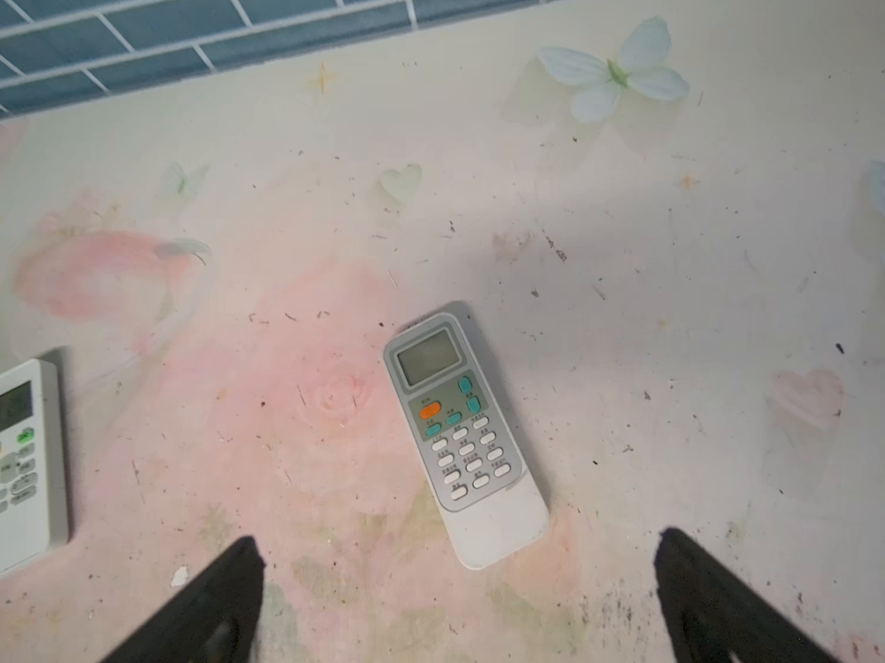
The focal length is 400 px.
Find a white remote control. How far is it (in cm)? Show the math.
Location: (19, 447)
Edges: (17, 367), (21, 565)
Size in pixels = √((21 − 17)² + (565 − 367)²) = 198 px
Actual size ≈ 13.0 cm
Depth = focal length × actual size ÷ size in pixels = 400 × 13.0 ÷ 198 = 26.3 cm
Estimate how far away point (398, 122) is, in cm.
33.5
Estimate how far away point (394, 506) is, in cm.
24.5
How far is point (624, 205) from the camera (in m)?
0.28
